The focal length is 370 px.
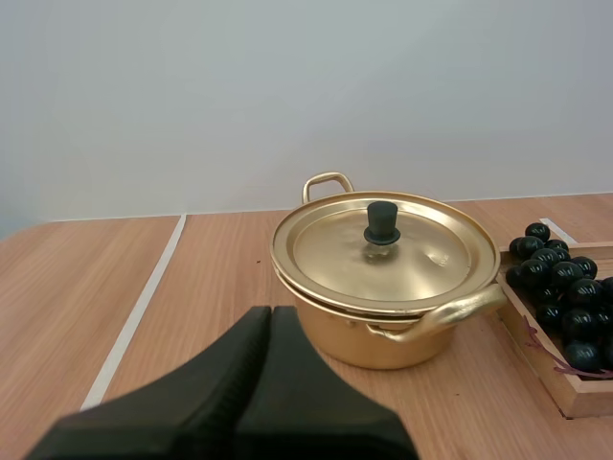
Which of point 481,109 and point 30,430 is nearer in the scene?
point 30,430

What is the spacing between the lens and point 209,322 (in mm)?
322

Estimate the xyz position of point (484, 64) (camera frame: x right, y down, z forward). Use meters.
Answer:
(0.191, -0.182, 0.412)

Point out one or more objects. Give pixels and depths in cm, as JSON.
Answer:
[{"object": "pot", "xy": [364, 339], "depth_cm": 24.3}]

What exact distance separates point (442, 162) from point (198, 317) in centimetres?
34.4

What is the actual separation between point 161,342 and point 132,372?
0.103 ft

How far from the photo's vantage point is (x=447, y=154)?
468 millimetres

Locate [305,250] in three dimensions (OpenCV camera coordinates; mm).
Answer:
(-6, 18, 288)

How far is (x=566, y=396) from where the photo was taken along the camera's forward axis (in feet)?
0.764

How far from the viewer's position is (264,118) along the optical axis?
435mm

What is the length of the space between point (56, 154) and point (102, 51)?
0.475 ft

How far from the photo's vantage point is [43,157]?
0.450 m

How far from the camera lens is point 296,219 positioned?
12.72 inches

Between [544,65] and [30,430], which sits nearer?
[30,430]

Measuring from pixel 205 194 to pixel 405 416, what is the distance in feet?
1.171

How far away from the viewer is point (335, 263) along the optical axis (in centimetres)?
26.7

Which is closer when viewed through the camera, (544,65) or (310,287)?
(310,287)

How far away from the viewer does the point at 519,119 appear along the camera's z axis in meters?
0.447
